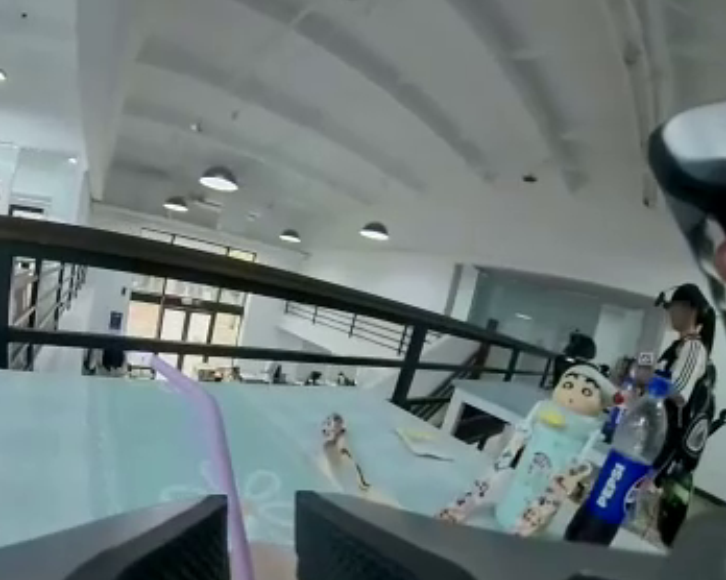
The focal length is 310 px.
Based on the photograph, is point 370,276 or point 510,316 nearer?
point 510,316

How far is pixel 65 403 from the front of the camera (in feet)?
0.96

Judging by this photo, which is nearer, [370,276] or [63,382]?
[63,382]

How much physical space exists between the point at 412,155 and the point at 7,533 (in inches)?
242.85

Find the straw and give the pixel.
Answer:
(238, 541)

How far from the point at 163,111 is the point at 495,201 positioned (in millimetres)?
5866

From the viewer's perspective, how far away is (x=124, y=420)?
0.32 meters

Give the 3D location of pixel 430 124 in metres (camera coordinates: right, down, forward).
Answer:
(1.064, -2.399, 4.611)

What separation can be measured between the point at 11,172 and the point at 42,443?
5.41m

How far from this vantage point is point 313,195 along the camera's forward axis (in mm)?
7487

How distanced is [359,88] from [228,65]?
1703 millimetres

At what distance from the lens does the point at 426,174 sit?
6.23 meters

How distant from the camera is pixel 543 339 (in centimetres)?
587.1

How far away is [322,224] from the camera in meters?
8.21

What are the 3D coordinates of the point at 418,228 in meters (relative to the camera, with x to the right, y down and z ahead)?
(1.162, -1.280, 6.856)

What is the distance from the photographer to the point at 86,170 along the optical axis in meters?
3.43

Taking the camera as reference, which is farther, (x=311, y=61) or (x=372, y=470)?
(x=311, y=61)

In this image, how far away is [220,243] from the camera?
22.159 ft
